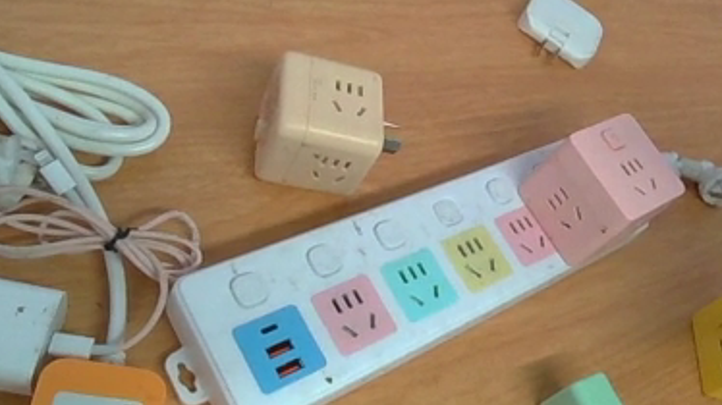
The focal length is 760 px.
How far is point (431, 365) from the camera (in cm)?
40.7
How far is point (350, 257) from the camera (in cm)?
38.5
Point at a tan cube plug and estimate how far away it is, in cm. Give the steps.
Location: (321, 139)
Edges: (314, 188), (344, 66)
Span in the image = √((344 − 314)² + (188 − 66)²) = 126 px
Real span ≈ 6.9 cm
Depth = focal length × real span / span in the image = 760 × 6.9 / 126 = 41.6 cm
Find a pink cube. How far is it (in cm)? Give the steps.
Location: (607, 178)
Edges: (545, 228), (653, 146)
Span in the image = √((653 − 545)² + (228 − 146)²) = 136 px
Real span ≈ 7.8 cm
Depth = focal length × real span / span in the image = 760 × 7.8 / 136 = 43.6 cm
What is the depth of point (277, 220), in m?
0.412
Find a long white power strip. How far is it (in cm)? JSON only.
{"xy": [290, 323], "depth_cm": 35.2}
